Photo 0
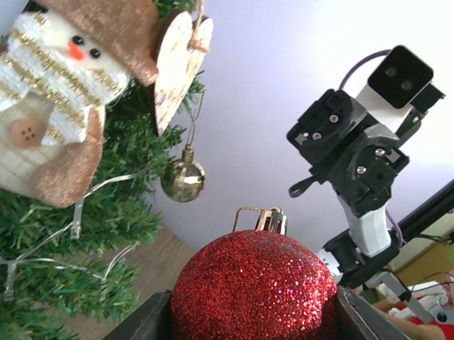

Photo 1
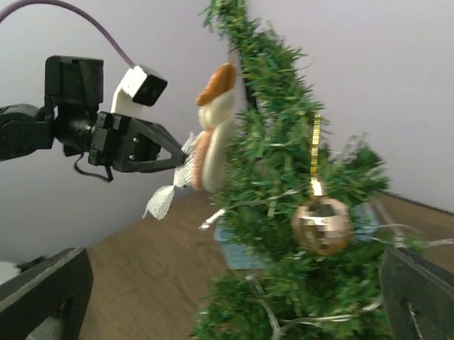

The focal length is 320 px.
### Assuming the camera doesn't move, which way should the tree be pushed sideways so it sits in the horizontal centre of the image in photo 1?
left

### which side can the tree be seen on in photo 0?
left

